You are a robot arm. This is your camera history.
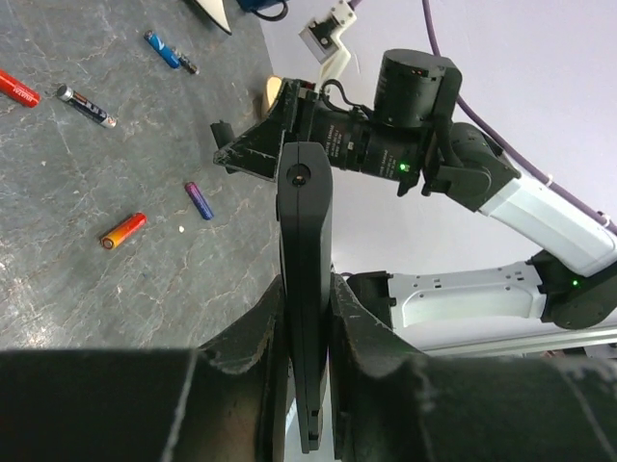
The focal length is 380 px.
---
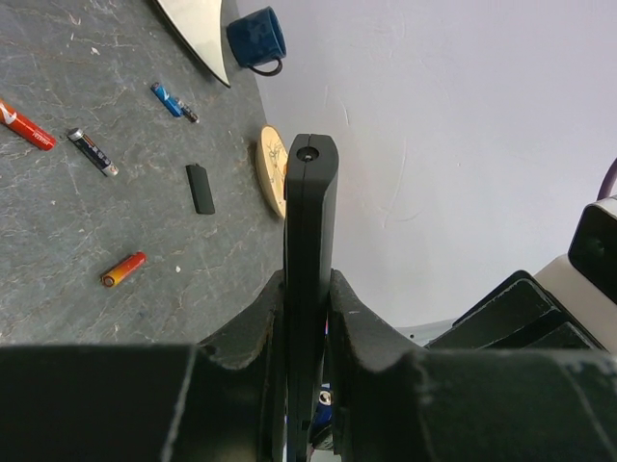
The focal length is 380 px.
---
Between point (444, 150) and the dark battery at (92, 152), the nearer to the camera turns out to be the dark battery at (92, 152).
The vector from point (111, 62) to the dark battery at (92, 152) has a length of 111mm.
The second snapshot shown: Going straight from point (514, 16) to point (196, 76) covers 630mm.
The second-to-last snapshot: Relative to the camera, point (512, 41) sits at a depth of 697mm.
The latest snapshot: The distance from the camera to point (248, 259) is 531mm.
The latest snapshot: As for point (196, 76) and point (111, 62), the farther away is point (196, 76).
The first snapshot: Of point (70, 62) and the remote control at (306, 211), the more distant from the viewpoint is point (70, 62).
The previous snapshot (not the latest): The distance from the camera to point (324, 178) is 93mm.
